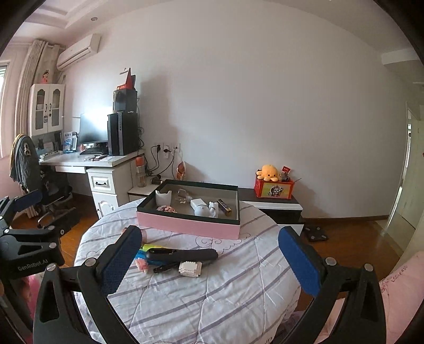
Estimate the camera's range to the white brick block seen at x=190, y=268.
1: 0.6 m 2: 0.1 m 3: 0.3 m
3
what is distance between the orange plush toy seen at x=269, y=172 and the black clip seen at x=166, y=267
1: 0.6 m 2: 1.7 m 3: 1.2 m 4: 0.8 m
3
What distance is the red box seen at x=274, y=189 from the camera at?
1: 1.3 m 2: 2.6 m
1
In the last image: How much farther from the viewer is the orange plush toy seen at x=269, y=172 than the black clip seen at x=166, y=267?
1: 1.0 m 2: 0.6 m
1
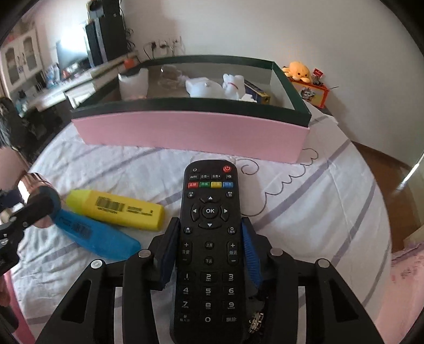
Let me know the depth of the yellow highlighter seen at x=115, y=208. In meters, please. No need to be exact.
0.1 m
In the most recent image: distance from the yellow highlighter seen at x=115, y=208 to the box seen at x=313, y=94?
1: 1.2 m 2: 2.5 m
1
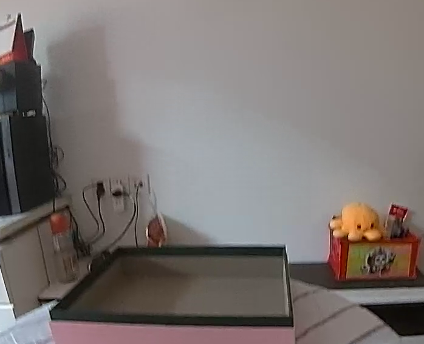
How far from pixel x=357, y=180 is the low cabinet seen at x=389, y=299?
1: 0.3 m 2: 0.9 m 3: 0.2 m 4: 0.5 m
4
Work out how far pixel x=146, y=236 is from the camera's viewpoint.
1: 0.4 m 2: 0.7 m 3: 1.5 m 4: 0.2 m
3
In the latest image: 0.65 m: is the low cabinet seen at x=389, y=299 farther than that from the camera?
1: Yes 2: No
1
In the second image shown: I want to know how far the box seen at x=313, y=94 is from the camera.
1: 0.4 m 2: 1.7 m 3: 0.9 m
3
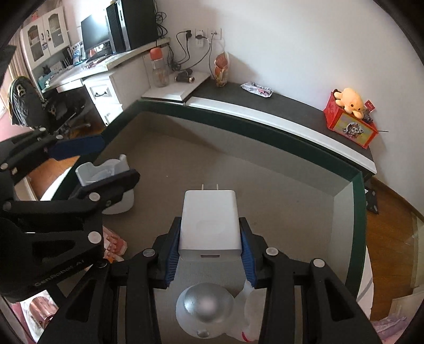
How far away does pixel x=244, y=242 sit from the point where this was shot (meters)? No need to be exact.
0.1 m
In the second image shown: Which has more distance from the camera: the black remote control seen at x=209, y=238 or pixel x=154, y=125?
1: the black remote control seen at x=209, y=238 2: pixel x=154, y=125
2
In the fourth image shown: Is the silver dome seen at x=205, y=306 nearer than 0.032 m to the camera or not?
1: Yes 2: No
2
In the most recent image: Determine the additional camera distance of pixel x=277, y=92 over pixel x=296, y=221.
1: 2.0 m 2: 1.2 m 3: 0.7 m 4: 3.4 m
3
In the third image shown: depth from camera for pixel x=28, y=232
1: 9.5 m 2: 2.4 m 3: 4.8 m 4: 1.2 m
4
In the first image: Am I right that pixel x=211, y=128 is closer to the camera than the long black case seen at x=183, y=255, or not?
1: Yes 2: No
2
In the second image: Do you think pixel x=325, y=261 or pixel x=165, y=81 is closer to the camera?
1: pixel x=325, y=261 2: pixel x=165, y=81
1
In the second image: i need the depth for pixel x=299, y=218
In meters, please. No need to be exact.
0.1 m
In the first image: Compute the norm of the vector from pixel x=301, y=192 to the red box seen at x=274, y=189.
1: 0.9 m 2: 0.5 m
2
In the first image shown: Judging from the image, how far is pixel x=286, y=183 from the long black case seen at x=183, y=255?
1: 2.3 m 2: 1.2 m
2
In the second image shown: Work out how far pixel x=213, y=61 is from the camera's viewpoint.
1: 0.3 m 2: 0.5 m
1
